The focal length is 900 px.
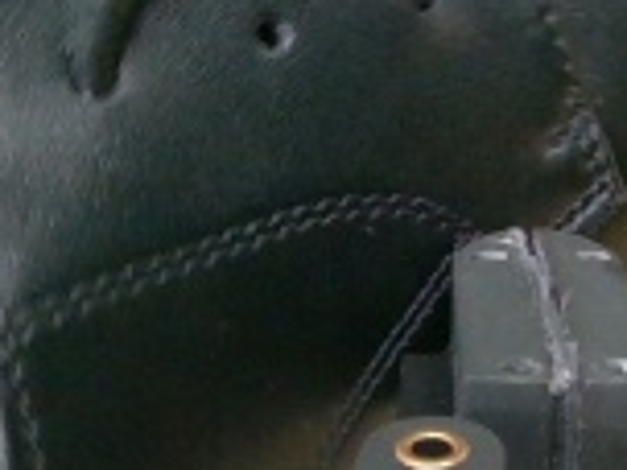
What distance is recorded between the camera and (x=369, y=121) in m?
0.10

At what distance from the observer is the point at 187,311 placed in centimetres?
9.6

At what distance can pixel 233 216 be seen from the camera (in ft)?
0.32

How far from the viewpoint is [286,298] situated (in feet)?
0.33

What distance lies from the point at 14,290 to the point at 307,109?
1.36 inches

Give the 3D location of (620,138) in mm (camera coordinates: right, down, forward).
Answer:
(43, -14, 121)

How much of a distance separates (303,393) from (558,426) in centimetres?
3.7

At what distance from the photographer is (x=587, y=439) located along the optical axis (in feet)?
0.25

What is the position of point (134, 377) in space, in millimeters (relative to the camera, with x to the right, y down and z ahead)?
(-18, 15, 95)

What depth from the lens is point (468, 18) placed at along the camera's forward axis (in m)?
0.11

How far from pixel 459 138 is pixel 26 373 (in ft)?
0.18

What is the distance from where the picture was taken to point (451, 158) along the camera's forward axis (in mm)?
110

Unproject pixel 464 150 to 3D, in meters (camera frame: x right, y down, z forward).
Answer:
(0.019, -0.011, 0.110)

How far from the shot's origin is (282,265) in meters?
0.10

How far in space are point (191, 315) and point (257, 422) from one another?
0.02m

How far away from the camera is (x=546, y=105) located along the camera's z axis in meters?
0.12

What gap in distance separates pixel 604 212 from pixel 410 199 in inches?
1.32
